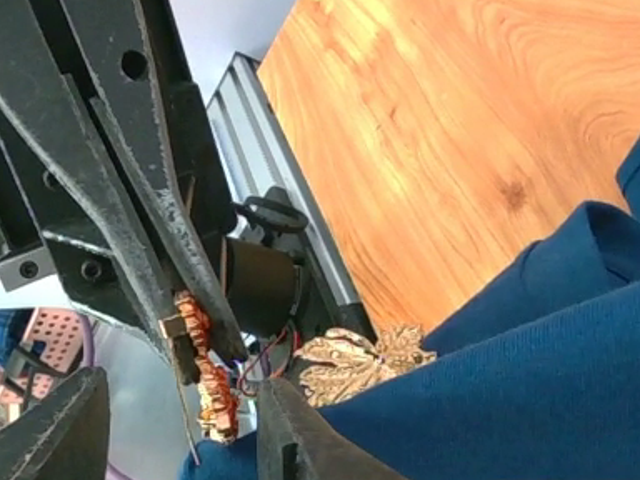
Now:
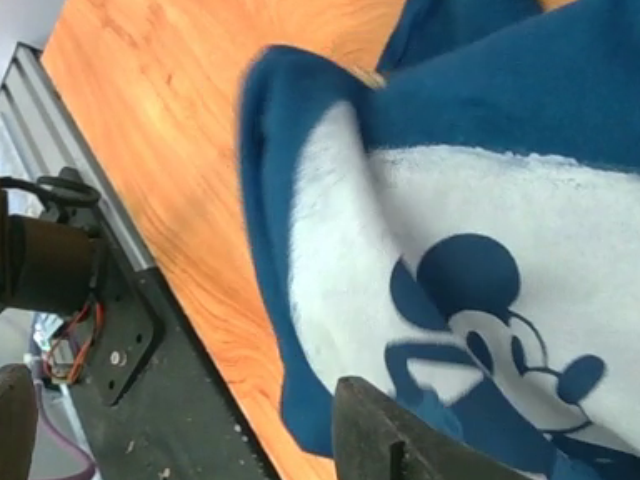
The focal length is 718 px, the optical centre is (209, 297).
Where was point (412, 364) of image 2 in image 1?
out of view
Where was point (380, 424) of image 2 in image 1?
on the gripper
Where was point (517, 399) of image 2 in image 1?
out of view
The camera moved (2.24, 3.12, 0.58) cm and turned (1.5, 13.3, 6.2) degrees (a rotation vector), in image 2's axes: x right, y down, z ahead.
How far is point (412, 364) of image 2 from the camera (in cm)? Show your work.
Match in image 1: out of view, so can't triangulate
Depth by eye ≈ 18.6 cm
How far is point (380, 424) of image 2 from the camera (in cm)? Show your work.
Match in image 1: it moves with the camera, so can't triangulate
Depth by eye ≈ 10.7 cm
